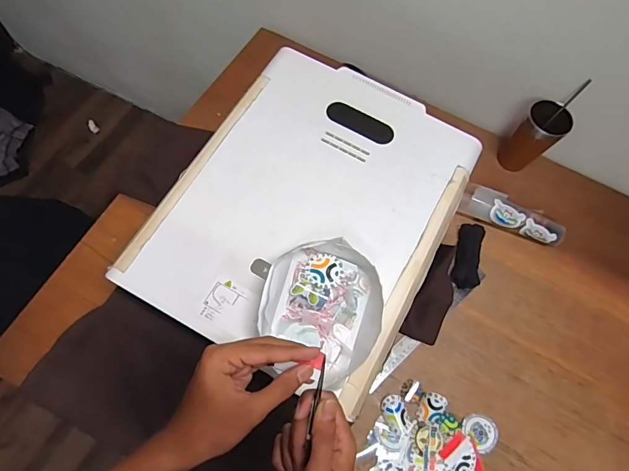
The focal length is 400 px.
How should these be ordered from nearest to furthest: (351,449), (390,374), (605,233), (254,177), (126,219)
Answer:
(351,449) < (254,177) < (390,374) < (126,219) < (605,233)

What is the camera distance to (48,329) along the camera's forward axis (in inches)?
27.21

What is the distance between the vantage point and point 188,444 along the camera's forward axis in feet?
1.08

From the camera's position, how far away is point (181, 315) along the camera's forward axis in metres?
0.56

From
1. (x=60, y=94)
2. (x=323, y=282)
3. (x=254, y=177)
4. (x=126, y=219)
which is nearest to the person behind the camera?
(x=323, y=282)

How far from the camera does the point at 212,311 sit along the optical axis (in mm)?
559

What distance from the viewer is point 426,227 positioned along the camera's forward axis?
626mm

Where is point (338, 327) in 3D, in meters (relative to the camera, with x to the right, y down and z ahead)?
(0.034, 0.127, 0.557)

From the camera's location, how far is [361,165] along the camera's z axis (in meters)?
0.66

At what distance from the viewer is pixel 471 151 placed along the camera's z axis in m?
0.69

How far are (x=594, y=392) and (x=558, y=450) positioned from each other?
12.5 centimetres

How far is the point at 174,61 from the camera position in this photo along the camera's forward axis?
6.226 ft

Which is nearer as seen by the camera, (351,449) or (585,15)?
(351,449)

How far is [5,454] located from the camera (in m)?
1.30

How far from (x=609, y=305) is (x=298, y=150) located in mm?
677

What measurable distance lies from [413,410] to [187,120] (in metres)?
0.72

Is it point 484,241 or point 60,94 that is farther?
point 60,94

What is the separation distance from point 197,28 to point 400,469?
1922 mm

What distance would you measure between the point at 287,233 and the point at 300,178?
96 millimetres

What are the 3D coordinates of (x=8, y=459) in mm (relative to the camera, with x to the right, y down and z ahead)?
(-982, 720, 1290)

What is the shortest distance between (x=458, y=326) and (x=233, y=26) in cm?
175.5

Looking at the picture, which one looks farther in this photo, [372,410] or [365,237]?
[372,410]

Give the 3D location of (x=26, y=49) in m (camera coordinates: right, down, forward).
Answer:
(-1.379, -0.890, 1.924)
